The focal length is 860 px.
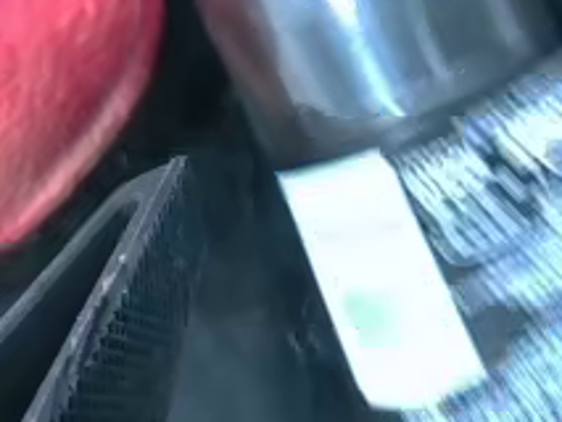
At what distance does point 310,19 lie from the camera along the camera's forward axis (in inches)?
4.36

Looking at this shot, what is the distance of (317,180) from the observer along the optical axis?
118 mm

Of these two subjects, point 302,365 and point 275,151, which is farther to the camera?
point 302,365

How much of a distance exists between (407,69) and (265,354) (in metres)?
0.067

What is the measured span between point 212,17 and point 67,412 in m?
0.060

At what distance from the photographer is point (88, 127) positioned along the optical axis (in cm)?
13.6

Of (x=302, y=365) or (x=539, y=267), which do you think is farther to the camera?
(x=302, y=365)

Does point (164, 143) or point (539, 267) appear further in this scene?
point (164, 143)

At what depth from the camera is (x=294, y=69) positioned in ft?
0.374

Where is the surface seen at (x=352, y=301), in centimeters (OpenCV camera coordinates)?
(1.1, 1.3, 12.4)

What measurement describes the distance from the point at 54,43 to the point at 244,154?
0.045 metres

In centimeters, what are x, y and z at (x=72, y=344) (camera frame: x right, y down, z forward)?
(-2.0, 1.3, 9.0)

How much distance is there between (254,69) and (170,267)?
2.9 cm

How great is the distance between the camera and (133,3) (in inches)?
5.24

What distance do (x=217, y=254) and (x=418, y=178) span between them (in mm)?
55

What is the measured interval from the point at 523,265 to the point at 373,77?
0.113 feet

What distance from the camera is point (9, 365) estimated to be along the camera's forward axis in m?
0.090

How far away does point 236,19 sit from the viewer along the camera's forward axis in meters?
0.117

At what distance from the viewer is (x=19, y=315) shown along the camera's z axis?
0.314 ft

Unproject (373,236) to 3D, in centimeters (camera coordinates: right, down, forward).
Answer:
(1.3, 0.3, 11.9)

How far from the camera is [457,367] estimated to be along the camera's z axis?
124mm
